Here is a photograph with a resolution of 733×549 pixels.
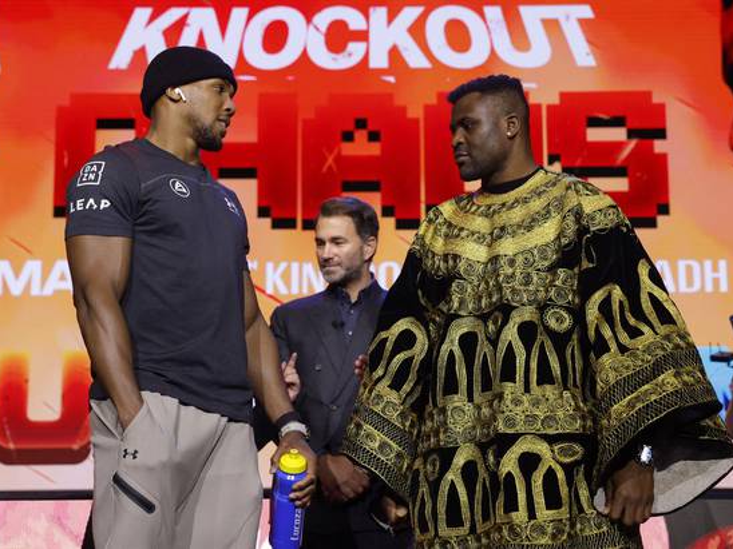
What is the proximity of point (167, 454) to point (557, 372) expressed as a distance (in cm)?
81

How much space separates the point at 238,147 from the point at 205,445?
121 inches

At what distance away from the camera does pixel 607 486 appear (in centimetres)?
211

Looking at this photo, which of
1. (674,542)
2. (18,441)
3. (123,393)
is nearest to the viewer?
(123,393)

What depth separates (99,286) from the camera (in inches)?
79.6

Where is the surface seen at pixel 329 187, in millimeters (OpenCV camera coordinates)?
(-177, -418, 4952)

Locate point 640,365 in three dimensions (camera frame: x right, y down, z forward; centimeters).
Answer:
(56, 19, 211)

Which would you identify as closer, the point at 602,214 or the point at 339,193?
the point at 602,214

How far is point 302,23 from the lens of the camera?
5.08 meters

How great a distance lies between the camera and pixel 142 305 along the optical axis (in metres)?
2.10

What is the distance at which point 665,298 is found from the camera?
2184mm

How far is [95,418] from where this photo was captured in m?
2.08

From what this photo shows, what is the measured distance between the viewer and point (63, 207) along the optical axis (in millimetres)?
5026

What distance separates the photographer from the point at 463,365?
2.24 meters

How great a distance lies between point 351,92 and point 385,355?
2.87 metres

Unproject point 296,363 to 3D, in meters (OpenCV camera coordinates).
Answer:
(-0.22, 0.28, 3.26)

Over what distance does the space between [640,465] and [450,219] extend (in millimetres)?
725

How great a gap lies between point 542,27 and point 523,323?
10.4 feet

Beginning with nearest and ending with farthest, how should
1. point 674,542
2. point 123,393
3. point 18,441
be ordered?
point 123,393 → point 674,542 → point 18,441

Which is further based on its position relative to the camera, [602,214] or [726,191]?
[726,191]

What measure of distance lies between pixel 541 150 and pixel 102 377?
11.1ft

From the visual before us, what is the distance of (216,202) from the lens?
2.27 metres
